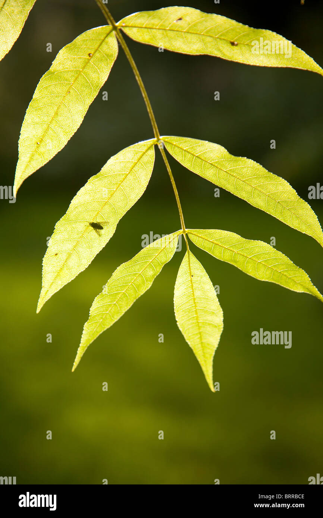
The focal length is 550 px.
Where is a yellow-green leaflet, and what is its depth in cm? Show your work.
Position in the image: (96, 212)
Endpoints: (37, 309), (150, 139)
Span in the image = sqrt((150 - 37)**2 + (309 - 139)**2) = 204 px
Physical span ~ 7.8 cm
Distance = focal length * physical span / span in the image = 550 * 7.8 / 204 = 21.0 cm
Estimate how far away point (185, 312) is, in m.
0.21
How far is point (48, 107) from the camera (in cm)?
20.3
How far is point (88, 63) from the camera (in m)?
0.21
